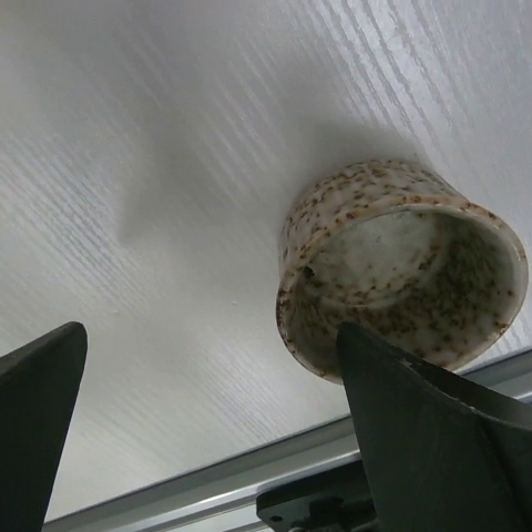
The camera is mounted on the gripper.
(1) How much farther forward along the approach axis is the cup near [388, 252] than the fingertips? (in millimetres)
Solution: 26 millimetres
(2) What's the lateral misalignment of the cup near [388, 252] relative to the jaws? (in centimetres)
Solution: 6.4 centimetres right
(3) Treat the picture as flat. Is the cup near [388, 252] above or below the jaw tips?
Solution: above
